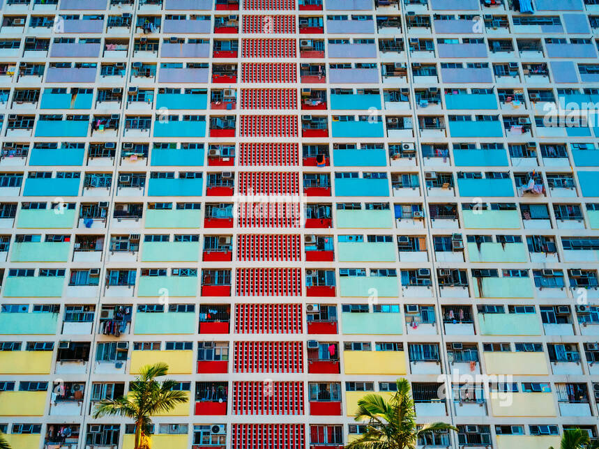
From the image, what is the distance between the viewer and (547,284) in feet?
146

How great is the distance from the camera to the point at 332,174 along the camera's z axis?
4740 centimetres

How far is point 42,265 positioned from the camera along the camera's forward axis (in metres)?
42.7

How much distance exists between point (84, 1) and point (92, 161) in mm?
16958

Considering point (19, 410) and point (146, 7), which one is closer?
point (19, 410)

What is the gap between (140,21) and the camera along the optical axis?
52.6m

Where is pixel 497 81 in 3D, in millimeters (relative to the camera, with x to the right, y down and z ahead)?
(17240, -12499, 51370)

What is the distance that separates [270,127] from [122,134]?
41.0 ft

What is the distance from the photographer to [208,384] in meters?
39.9

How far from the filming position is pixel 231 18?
53122 millimetres

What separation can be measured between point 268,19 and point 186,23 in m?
7.52

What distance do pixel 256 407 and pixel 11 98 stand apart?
33364 mm

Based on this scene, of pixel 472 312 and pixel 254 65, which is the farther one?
pixel 254 65

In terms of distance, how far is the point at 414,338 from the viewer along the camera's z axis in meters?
41.9

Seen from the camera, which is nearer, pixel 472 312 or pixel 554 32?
pixel 472 312

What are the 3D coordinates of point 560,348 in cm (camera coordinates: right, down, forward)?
(1883, 898, 4229)

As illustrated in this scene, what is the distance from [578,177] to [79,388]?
42011mm

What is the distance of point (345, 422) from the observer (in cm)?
3901

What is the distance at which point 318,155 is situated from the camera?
48129mm

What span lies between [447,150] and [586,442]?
24.7m

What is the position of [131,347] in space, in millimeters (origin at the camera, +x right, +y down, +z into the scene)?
(-12149, 8890, 40534)
